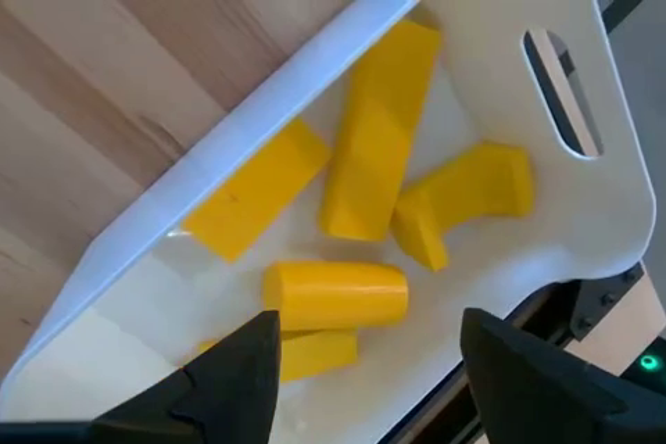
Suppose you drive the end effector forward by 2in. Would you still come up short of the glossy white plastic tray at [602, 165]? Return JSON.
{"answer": true}
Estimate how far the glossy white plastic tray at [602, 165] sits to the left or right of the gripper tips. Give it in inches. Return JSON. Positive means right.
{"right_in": 3.7}
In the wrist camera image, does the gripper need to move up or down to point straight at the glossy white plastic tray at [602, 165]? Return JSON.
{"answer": "up"}
